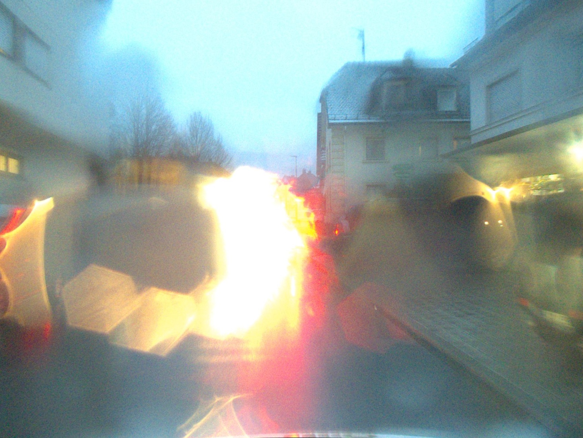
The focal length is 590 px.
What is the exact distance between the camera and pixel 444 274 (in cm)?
1479

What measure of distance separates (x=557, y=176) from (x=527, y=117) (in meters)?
2.08

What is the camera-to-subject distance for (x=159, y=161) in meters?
29.7

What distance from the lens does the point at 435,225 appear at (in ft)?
48.8

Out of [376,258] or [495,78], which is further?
[495,78]

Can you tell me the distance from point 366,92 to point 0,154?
2408 centimetres

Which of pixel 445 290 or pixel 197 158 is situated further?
pixel 197 158

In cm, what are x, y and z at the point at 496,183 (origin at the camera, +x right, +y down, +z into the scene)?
(793, -131, 2259)

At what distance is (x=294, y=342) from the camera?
285 inches

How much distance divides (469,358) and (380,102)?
96.6 feet

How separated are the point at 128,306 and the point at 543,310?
25855 millimetres

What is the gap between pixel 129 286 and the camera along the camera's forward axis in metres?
29.5

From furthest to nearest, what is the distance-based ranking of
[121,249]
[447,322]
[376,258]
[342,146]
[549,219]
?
[342,146] → [121,249] → [376,258] → [447,322] → [549,219]

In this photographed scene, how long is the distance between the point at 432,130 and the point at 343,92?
587 cm

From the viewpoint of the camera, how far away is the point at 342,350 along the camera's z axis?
6873mm

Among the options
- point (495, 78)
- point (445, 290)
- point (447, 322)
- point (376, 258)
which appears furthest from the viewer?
point (495, 78)

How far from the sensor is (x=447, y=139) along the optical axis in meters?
34.1

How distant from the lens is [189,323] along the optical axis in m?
8.22

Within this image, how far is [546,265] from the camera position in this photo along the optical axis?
5778 millimetres

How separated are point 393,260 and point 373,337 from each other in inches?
278

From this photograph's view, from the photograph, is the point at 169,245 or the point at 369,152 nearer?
the point at 169,245

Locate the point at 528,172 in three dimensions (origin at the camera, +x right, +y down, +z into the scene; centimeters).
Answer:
(754, -140, 1862)

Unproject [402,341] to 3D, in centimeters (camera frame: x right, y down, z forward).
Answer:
(139, 145, 732)
